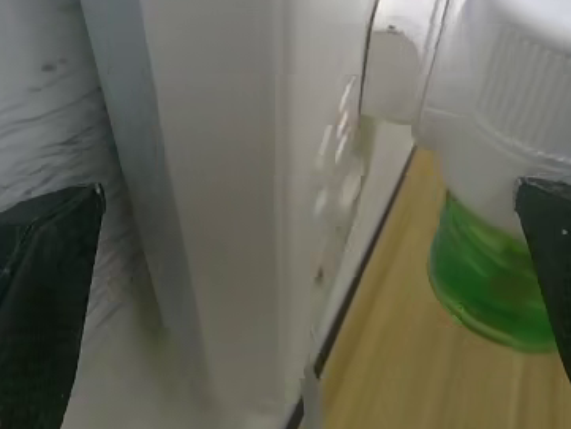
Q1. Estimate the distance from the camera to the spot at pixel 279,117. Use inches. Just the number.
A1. 3.0

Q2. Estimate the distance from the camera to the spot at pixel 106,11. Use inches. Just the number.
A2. 2.9

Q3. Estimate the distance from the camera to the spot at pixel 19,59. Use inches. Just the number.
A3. 3.0

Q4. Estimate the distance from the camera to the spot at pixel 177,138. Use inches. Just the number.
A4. 3.3

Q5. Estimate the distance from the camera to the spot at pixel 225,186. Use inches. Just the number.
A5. 3.5

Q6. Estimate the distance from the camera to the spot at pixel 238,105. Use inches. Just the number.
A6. 3.0

